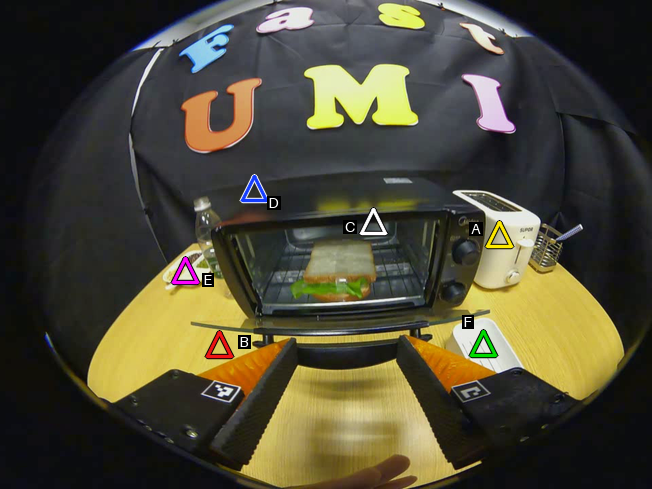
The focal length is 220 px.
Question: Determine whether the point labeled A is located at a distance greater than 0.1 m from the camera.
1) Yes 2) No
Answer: 1

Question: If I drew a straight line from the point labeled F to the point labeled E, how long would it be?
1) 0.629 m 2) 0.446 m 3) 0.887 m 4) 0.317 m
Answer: 1

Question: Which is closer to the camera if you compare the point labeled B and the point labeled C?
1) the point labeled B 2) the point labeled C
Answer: 2

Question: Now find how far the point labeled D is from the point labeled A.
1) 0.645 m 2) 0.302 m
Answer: 1

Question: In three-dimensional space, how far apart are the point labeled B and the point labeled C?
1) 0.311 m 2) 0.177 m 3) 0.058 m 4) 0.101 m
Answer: 1

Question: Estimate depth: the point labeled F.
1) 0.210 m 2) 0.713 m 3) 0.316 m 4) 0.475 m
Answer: 1

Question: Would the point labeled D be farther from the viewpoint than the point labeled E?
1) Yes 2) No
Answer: 1

